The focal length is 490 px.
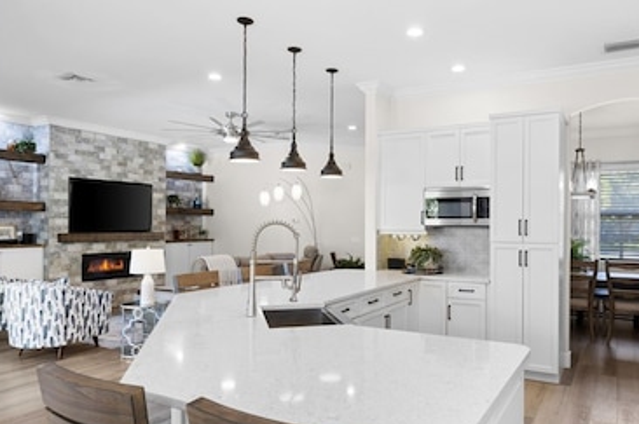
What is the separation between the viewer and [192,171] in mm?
10647

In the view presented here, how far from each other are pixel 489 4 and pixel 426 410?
2986mm

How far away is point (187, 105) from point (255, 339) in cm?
516

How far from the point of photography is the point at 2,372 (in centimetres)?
494

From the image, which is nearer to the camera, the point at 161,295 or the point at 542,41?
the point at 542,41

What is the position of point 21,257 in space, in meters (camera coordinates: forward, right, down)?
(7.37, -4.10, 0.66)

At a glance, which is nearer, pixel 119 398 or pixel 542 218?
pixel 119 398

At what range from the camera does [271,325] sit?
3198 mm

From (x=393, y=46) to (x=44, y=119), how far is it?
579cm

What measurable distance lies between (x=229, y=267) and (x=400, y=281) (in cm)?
385

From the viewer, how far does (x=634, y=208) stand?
699 cm

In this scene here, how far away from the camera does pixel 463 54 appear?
14.1 feet

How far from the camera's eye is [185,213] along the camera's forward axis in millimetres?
10188

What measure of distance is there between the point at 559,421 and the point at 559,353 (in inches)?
40.9

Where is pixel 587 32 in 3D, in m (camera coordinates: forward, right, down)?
(3.65, 2.11, -1.41)

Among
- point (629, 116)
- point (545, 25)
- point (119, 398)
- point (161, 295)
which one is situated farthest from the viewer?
point (161, 295)

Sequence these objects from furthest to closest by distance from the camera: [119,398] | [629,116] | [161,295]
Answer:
1. [161,295]
2. [629,116]
3. [119,398]

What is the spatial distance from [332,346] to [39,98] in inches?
238

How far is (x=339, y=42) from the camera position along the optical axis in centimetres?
418

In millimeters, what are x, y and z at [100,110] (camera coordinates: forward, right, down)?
(7243, -2968, -1382)

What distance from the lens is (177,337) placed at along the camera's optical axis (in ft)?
7.56

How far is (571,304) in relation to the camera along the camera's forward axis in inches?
210
